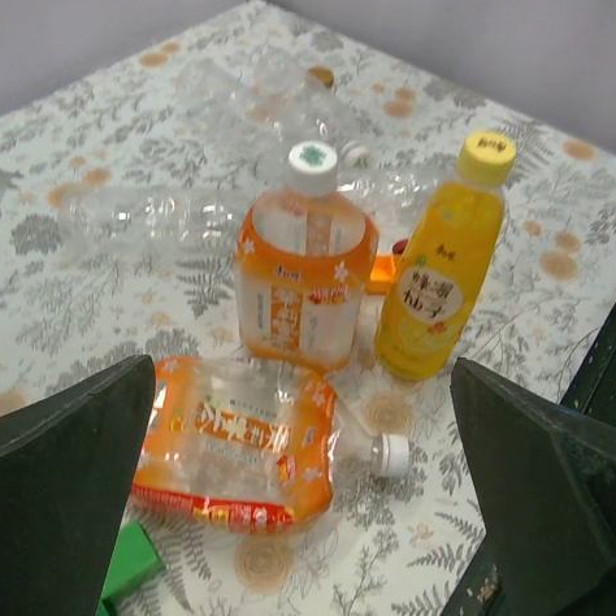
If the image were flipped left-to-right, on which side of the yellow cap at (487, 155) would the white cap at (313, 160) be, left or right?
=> right
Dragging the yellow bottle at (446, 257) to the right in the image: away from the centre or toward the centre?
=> away from the centre
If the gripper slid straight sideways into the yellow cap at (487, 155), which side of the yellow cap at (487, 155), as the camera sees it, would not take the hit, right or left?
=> right
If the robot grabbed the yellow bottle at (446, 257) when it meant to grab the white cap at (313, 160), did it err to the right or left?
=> right
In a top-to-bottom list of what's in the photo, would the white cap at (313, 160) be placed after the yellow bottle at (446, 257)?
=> no
